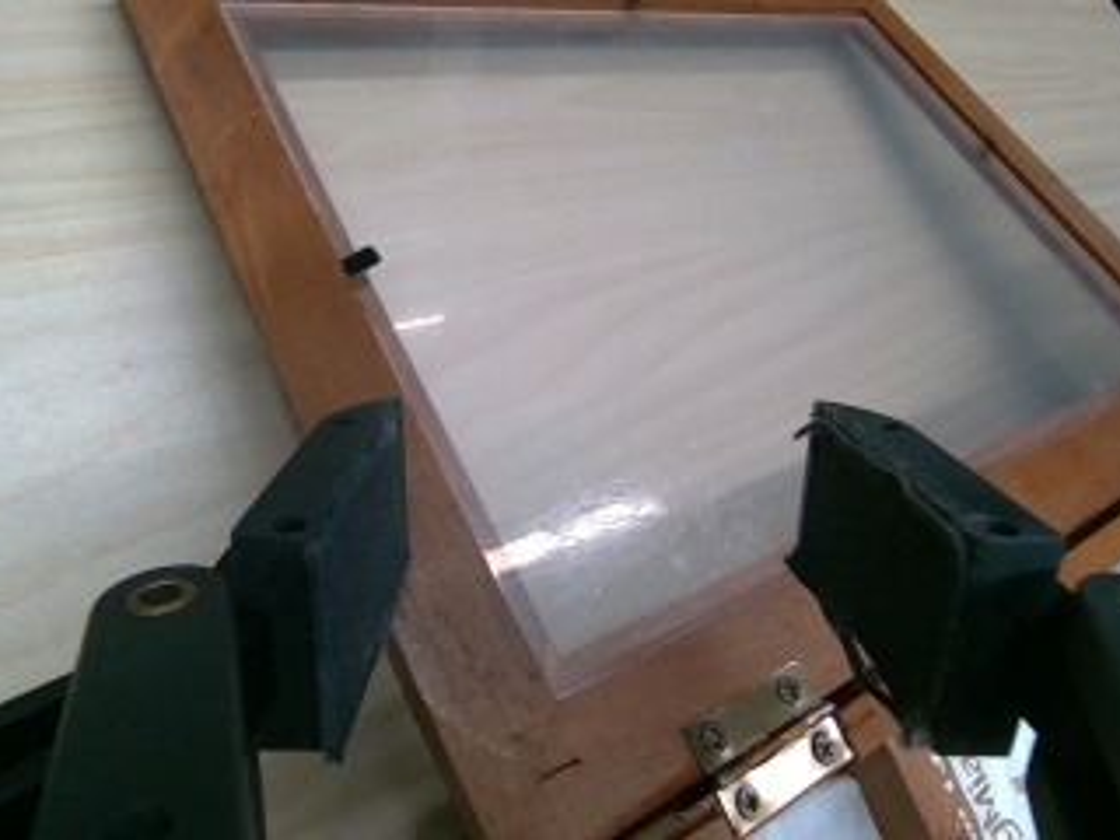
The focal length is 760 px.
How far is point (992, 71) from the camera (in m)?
0.339
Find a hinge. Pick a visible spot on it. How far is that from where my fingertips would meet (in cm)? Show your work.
Where the fingertips would meet: pixel (607, 471), depth ≈ 11.4 cm
Hinge: pixel (768, 743), depth ≈ 10.9 cm
Forward = object depth - fingertip depth = 10.9 - 11.4 = -0.5 cm
Right of the fingertips ≈ 2.3 cm
Down from the fingertips ≈ 3.9 cm
Total distance = √(forward² + right² + down²) = √((-0.5)² + 2.3² + 3.9²) = 4.6 cm
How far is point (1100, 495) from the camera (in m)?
0.165
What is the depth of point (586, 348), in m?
0.186
